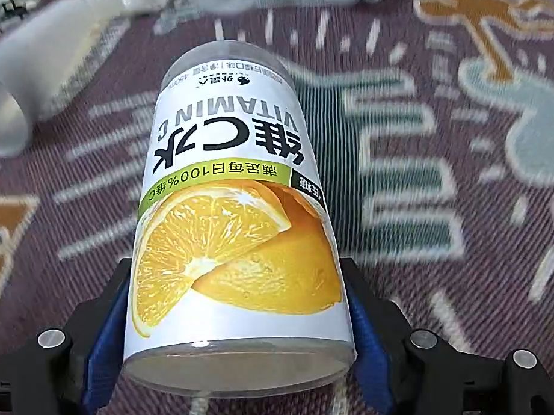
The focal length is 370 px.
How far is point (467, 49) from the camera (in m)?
0.229
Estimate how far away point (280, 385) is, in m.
0.092
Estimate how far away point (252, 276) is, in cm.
8.1
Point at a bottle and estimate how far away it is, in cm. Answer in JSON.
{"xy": [236, 290], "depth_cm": 7.9}
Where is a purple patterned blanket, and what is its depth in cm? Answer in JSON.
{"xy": [517, 171], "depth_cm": 15.8}
